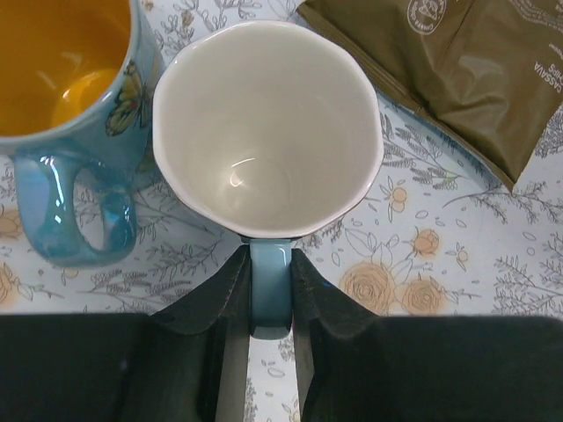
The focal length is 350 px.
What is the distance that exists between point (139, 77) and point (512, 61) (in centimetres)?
23.7

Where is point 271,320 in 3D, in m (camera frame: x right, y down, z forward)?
(-0.001, 0.037, 0.121)

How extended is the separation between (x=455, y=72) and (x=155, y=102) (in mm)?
199

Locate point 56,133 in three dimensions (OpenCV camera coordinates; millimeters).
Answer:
(-71, -26, 111)

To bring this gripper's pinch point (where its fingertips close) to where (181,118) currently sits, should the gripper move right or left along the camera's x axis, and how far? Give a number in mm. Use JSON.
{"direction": "left", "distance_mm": 34}

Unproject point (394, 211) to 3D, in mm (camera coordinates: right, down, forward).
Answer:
(85, -2, 243)

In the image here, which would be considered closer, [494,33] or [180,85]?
[180,85]

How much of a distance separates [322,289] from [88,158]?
0.103m

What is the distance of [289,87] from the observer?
0.467 ft

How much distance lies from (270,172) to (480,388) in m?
0.148

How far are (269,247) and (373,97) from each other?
6.6cm

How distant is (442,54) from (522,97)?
64mm

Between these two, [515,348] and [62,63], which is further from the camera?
[62,63]

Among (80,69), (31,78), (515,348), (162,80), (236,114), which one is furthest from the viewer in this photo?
(80,69)

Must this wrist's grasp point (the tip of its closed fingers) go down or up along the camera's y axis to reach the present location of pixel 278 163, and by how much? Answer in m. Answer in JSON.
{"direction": "up", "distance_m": 0.043}

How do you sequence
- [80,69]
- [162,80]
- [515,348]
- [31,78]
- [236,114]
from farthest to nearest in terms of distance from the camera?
[80,69] → [31,78] → [236,114] → [162,80] → [515,348]

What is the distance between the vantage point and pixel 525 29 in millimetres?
230

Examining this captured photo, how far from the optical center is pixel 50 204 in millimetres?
119

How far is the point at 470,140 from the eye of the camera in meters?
0.238

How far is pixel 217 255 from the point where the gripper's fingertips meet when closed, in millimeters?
85

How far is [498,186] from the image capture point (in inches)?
10.01

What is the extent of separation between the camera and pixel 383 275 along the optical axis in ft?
0.780

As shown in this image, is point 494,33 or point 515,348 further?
point 494,33

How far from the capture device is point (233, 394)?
6.8cm

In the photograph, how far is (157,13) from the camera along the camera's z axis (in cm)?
23.6

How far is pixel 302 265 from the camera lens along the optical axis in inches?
4.73

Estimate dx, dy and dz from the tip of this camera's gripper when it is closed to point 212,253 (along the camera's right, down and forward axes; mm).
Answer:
(-39, 8, 76)
